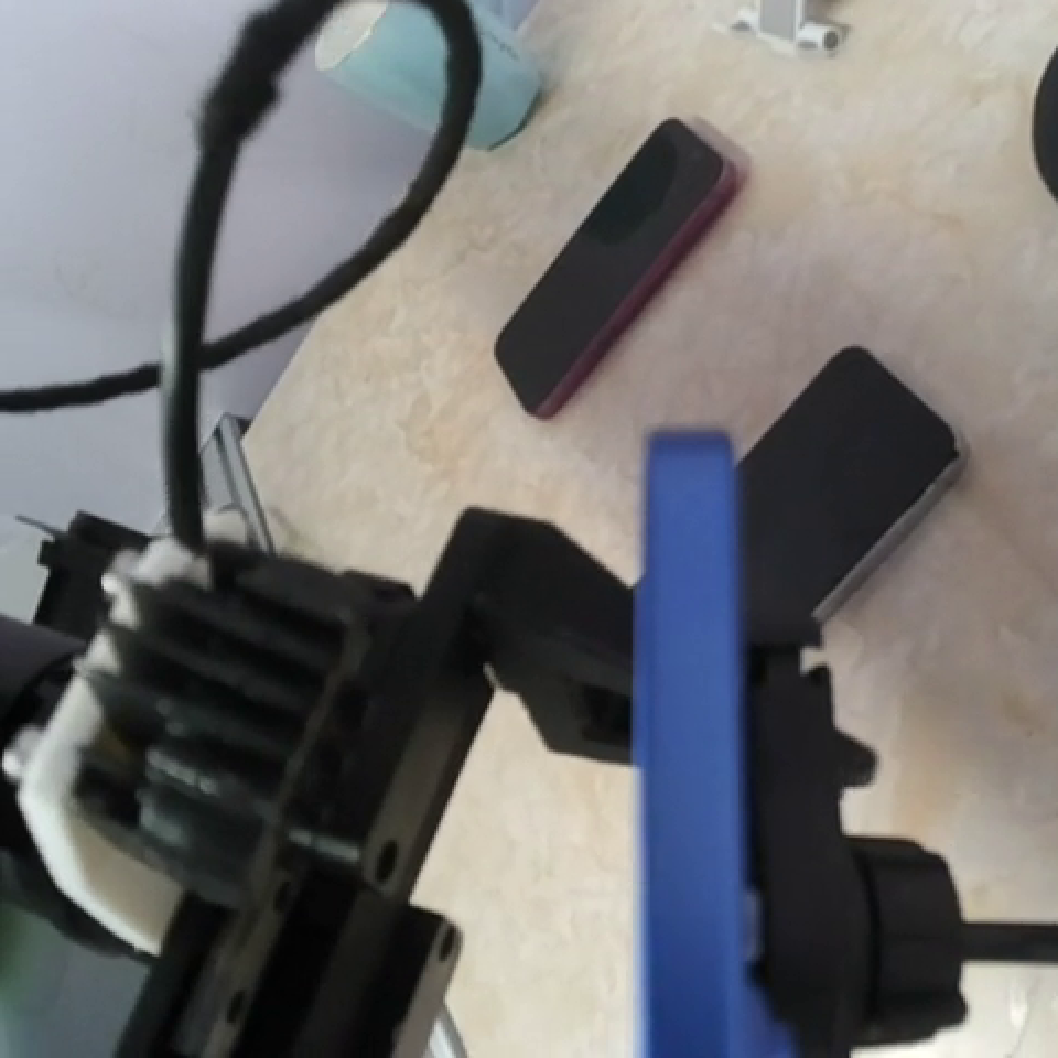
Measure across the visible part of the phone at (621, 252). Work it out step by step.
Physical size ≈ 14.4 cm
Endpoints: (513, 388), (709, 144)
Size in the image = √((709 - 513)² + (388 - 144)²) = 313 px
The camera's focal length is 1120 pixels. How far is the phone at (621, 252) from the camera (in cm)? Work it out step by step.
Depth = focal length × physical size / size in the image = 1120 × 14.4 / 313 = 51.5 cm
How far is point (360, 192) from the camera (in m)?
0.742
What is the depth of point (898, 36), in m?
0.441
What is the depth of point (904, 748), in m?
0.336
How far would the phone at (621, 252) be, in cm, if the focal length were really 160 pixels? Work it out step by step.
Depth = focal length × physical size / size in the image = 160 × 14.4 / 313 = 7.4 cm
